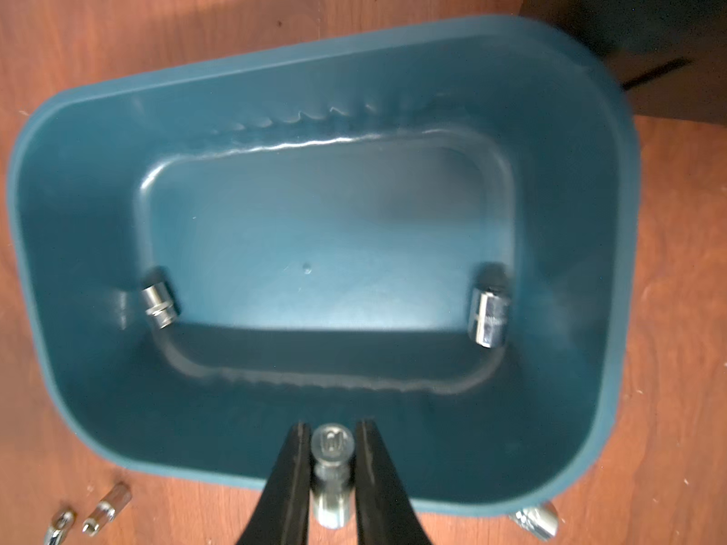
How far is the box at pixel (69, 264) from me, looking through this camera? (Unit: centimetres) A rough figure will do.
15 cm

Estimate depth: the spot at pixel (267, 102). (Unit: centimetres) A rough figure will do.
13 cm

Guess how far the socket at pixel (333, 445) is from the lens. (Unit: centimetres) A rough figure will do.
8 cm

